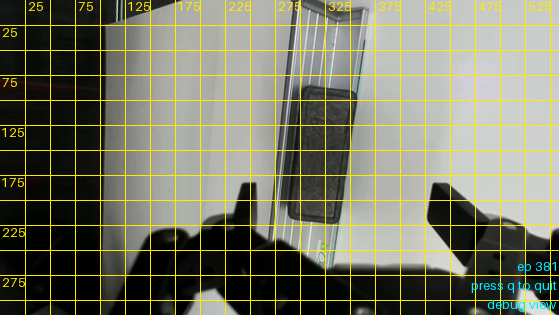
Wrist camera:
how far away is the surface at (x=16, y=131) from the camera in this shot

96.9 cm

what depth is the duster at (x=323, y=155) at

31.5 cm

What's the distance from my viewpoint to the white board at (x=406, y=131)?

31.4 cm

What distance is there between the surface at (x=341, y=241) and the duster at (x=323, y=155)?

12.1 cm

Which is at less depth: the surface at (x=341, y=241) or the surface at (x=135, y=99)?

the surface at (x=341, y=241)

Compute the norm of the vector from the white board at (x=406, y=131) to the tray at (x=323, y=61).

11.1 cm

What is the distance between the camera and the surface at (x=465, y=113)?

27.6 cm

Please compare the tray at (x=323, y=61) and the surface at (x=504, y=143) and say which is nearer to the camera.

the surface at (x=504, y=143)

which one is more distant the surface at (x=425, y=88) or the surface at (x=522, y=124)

the surface at (x=425, y=88)

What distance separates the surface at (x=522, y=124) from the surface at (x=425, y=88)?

8.3 cm

